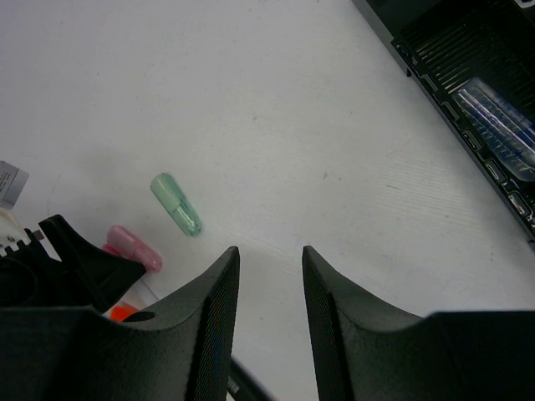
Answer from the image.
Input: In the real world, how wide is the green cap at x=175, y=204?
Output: roughly 2.7 cm
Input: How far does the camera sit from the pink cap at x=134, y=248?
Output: Close to 38.6 cm.
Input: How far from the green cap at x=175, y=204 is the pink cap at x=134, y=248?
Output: Straight line: 7.6 cm.
